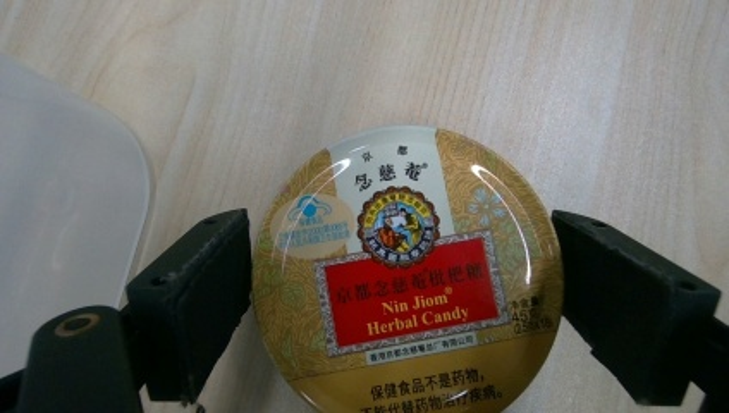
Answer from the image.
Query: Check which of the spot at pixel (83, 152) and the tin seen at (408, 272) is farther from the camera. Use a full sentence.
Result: Of the two, the spot at pixel (83, 152) and the tin seen at (408, 272), the farther is the spot at pixel (83, 152).
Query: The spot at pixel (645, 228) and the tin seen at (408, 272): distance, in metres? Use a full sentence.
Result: In the real scene, the spot at pixel (645, 228) and the tin seen at (408, 272) are separated by 0.076 m, point to point.
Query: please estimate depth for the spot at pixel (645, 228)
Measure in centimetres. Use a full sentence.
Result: The distance between the lens and the spot at pixel (645, 228) is 10.8 cm.
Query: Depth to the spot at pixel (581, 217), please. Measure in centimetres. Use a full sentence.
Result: Along the camera's viewing axis, the spot at pixel (581, 217) is 8.5 cm out.
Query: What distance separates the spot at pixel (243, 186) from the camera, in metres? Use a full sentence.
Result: The spot at pixel (243, 186) lies at roughly 0.110 m from the camera.
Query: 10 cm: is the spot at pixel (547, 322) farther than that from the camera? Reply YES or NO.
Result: NO
